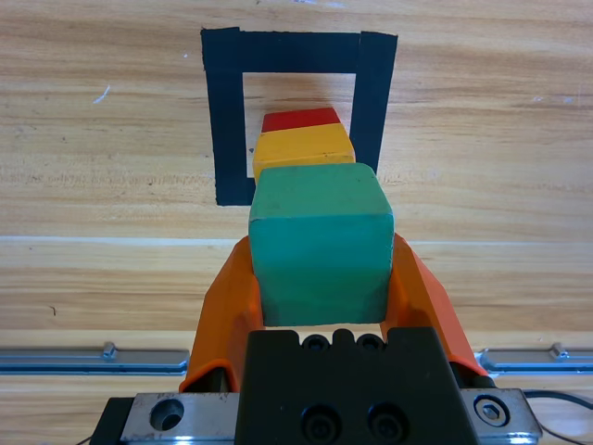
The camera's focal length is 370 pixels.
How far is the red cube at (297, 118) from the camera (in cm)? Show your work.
Physical size: about 3.9 cm
Opposite edges: (263, 123), (337, 114)
Apparent size = sqrt((337 - 263)^2 + (123 - 114)^2) = 75 px
Depth = focal length * physical size / apparent size = 370 * 3.9 / 75 = 19.2 cm
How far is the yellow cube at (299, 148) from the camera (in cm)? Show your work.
Physical size: about 4.0 cm
Opposite edges: (253, 158), (349, 139)
Apparent size = sqrt((349 - 253)^2 + (158 - 139)^2) = 98 px
Depth = focal length * physical size / apparent size = 370 * 4.0 / 98 = 15.1 cm
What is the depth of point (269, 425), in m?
0.062
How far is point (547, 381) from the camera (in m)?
0.347
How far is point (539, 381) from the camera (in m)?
0.346
